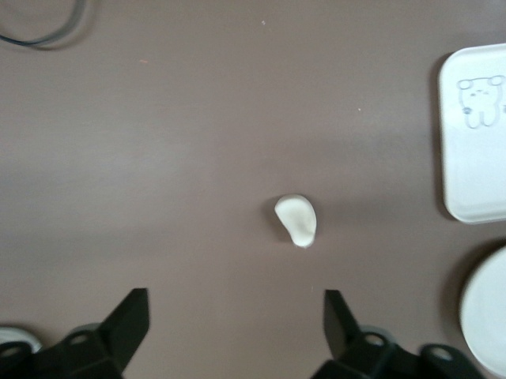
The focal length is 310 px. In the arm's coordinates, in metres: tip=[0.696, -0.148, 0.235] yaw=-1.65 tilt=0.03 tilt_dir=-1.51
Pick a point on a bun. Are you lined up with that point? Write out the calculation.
Bun: pixel (296, 220)
Spot straight below the gripper: (242, 224)
Error right in the image ≈ 0.066 m
Error up in the image ≈ 0.010 m
Image right, in the arm's axes = (cos(yaw), sin(yaw)) = (cos(-1.65), sin(-1.65)) = (-0.079, -0.997)
Image up, in the arm's axes = (-sin(yaw), cos(yaw)) = (0.997, -0.079)
Move = error right · image right + error up · image up = 0.066 · (-0.079, -0.997) + 0.010 · (0.997, -0.079) = (0.005, -0.067) m
New position = tip + move = (0.696, -0.148) + (0.005, -0.067) = (0.701, -0.215) m
Length of the move = √(0.005² + (-0.067)²) = 0.067 m
Lined up (within 0.02 m)? 0.067 ≥ 0.02, so no
